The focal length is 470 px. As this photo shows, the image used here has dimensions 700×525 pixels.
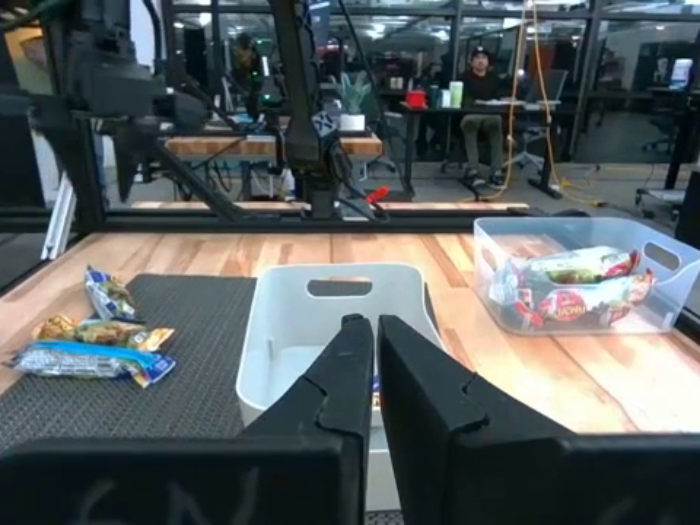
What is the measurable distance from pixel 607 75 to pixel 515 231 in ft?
12.62

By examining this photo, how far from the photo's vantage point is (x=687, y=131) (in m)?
3.67

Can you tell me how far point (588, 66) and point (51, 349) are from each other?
4190 millimetres

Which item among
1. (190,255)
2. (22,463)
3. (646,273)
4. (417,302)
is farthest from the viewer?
(190,255)

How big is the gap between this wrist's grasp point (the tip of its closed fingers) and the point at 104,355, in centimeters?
34.5

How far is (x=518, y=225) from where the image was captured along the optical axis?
23.25 inches

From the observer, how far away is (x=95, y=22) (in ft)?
1.26

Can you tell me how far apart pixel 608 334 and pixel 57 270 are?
2.127 ft

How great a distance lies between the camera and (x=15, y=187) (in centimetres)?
266.8

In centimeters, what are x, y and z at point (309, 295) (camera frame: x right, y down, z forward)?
(-3.6, 3.0, 42.9)

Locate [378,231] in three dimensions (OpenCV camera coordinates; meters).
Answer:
(0.045, -0.050, 0.768)

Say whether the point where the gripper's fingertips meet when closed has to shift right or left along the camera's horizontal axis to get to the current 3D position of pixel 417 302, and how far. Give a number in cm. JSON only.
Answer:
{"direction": "right", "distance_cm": 5.2}

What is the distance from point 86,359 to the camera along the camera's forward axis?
378mm

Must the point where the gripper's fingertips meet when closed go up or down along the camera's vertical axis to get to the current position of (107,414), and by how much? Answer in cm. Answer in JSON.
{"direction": "down", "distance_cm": 9.5}

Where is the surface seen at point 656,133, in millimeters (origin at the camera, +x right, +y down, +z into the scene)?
(2486, -1044, 3882)

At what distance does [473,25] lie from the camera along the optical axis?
3.50 meters

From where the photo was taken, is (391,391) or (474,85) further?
(474,85)

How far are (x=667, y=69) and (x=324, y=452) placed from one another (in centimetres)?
463.4

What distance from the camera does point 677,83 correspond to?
11.829ft

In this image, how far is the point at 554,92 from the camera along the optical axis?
3.73 m

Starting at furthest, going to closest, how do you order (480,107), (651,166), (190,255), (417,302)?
(651,166) > (480,107) > (190,255) > (417,302)

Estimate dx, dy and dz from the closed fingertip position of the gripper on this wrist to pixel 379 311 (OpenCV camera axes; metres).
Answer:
(0.019, 0.026, 0.327)

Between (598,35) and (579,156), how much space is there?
905 millimetres

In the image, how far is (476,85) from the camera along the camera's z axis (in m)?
3.65

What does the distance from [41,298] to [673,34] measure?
14.775ft

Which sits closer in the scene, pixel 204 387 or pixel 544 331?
pixel 204 387
